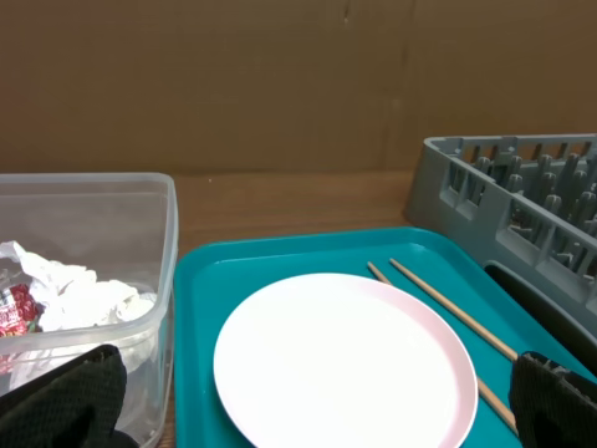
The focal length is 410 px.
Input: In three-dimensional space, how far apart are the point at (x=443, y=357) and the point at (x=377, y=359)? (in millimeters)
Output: 51 millimetres
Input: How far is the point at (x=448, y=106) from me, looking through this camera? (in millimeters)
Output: 642 millimetres
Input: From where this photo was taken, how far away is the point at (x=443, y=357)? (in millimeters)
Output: 307 millimetres
